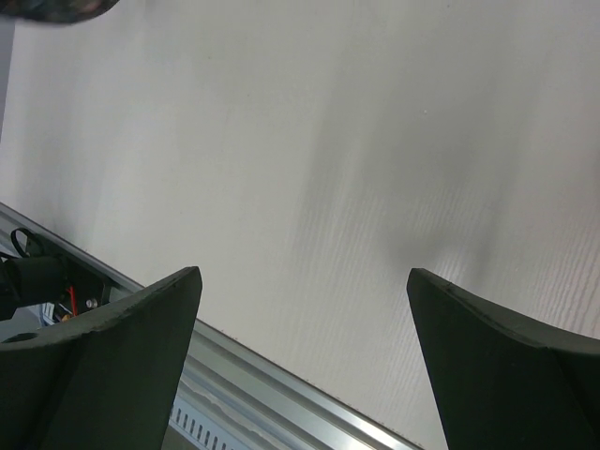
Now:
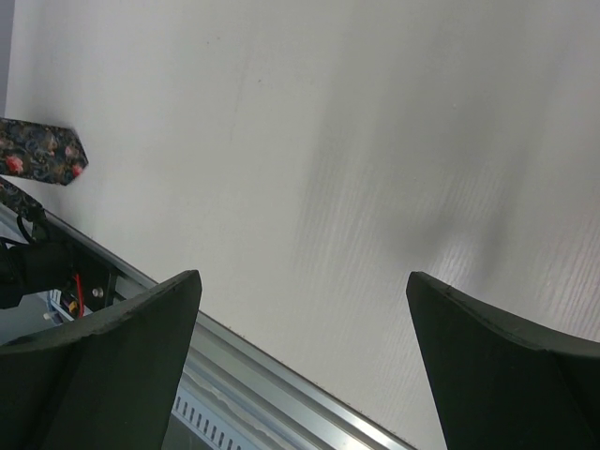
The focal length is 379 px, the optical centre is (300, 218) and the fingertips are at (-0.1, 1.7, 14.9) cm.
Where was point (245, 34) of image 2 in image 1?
[235, 53]
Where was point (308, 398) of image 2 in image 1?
[303, 397]
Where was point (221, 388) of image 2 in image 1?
[215, 392]
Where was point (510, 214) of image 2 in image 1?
[496, 223]
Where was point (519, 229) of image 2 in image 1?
[505, 237]
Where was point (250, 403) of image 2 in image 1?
[244, 405]
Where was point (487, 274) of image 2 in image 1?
[478, 285]
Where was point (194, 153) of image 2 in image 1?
[189, 164]
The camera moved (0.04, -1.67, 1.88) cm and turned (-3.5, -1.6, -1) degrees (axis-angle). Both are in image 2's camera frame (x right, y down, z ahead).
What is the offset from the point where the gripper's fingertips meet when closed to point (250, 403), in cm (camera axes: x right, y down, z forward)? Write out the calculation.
In image 1: (244, 405)
Lens distortion: small
With the camera's turn undone = (244, 405) rotated by (3.5, 1.6, 1) degrees = (253, 376)
Parallax in y = 376 - 403 = -27 px
Pixels from centre = 376 - 218 = 158 px
Depth = (focal length * move down - pixels from centre * move ahead) / parallax = (379 * (-1.67) - 158 * 1.88) / (-27) = (-632.93 - 297.04) / (-27) = -929.97 / (-27) = 34.4 cm
Right of the camera: about -4.6 cm
Down from the camera: about 17.0 cm
Offset = (right, down, depth) - fingertips = (-4.6, 17.0, 34.4) - (-0.1, 1.7, 14.9) = (-4.5, 15.3, 19.5) cm
Between the fingers? no
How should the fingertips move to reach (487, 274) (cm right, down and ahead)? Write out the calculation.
In image 1: (478, 285)
Lens distortion: small
With the camera's turn undone = (478, 285) rotated by (3.5, 1.6, 1) degrees = (488, 265)
Parallax in y = 265 - 274 = -9 px, too small to triangulate
Depth: about 24.1 cm
Right of the camera = (x - centre x) * depth / focal length = (487 - 300) * 24.1 / 379 = 11.9 cm
Down from the camera = (y - centre y) * depth / focal length = (274 - 218) * 24.1 / 379 = 3.6 cm
Offset = (right, down, depth) - fingertips = (11.9, 3.6, 24.1) - (-0.1, 1.7, 14.9) = (12.0, 1.9, 9.2) cm
Between the fingers? no
